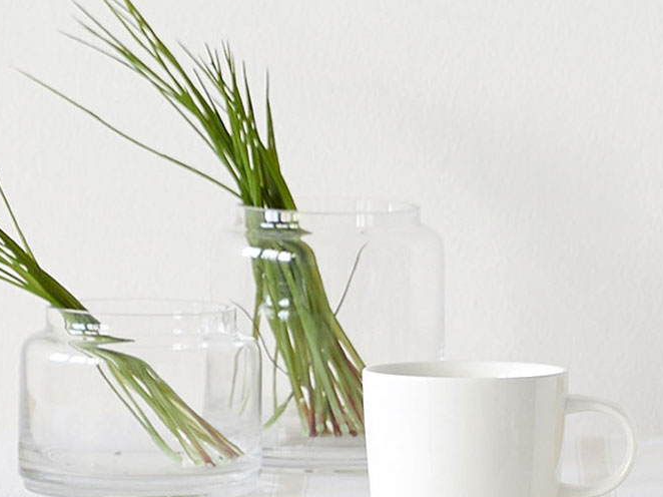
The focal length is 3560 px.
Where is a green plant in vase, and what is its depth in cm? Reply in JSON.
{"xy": [259, 193], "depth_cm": 157.2}
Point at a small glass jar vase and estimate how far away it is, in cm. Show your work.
Location: (330, 315)
Endpoints: (303, 469), (352, 201)
Span in pixels = sqrt((352 - 303)^2 + (469 - 201)^2) = 272 px
True span ≈ 11.9 cm
Depth = focal length * true span / span in pixels = 3560 * 11.9 / 272 = 155.8 cm
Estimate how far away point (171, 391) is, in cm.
148.9
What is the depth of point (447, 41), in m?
1.72
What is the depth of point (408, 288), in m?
1.57
